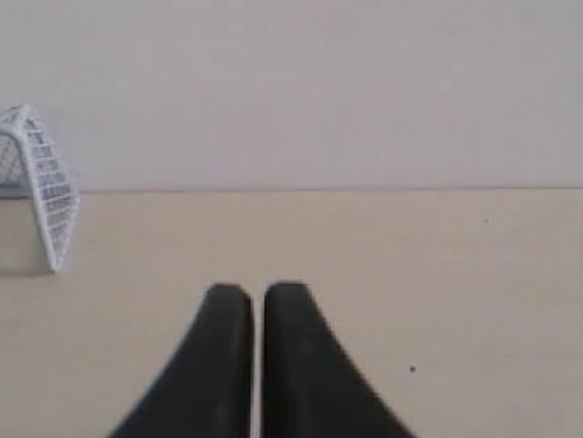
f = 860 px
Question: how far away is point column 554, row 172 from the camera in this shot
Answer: Around 0.649 m

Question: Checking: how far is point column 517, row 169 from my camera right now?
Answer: Around 0.647 m

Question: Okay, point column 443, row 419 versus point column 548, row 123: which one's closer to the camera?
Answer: Point column 443, row 419

